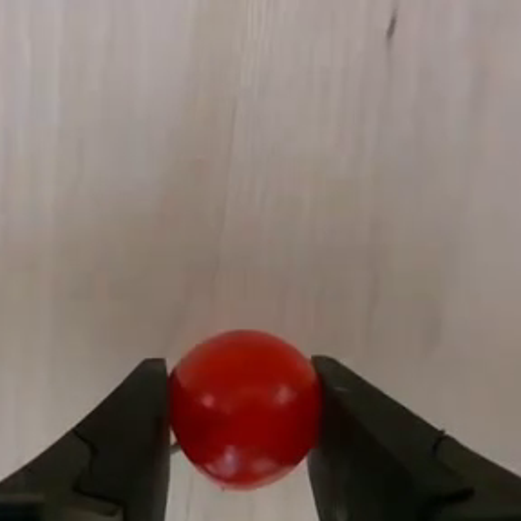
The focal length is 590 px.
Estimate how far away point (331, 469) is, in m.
0.085
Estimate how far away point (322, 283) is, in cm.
11.2
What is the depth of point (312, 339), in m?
0.114
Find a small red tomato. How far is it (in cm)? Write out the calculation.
Position in the image: (243, 380)
Opposite edges: (245, 331), (245, 487)
Size in the image = 487 - 331 = 156 px
True size ≈ 2.3 cm
Depth = focal length * true size / size in the image = 590 * 2.3 / 156 = 8.7 cm
